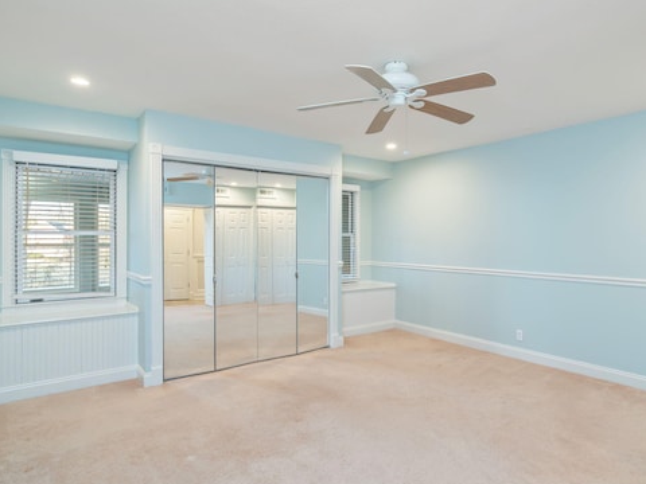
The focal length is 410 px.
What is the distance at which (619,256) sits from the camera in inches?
147

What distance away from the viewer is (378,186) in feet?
21.2

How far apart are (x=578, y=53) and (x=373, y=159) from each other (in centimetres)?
364

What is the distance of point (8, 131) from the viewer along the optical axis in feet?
12.8

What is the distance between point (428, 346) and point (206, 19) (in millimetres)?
4347

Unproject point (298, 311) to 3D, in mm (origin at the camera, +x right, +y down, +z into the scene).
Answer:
(-278, 828, 4965)

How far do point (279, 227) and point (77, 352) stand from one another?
7.36 feet

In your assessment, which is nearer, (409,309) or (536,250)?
(536,250)

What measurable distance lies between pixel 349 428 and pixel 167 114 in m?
3.20

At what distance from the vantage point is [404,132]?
14.8 feet

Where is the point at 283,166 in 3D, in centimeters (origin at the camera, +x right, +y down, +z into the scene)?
(-43, -85, 470)

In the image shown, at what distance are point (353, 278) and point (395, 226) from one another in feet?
3.38

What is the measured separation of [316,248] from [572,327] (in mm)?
2971

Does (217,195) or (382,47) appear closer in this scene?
(382,47)

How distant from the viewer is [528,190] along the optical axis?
4506 millimetres

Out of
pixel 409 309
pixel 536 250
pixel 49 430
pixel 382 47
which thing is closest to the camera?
pixel 382 47

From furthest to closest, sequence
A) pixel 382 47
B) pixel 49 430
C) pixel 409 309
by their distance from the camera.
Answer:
pixel 409 309 → pixel 49 430 → pixel 382 47

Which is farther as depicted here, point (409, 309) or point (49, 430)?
point (409, 309)

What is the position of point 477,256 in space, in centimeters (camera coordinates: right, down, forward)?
(197, 18, 507)

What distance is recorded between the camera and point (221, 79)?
318cm

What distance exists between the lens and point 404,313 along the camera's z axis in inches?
240

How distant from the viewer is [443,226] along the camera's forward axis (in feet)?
18.0

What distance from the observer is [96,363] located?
13.4 feet
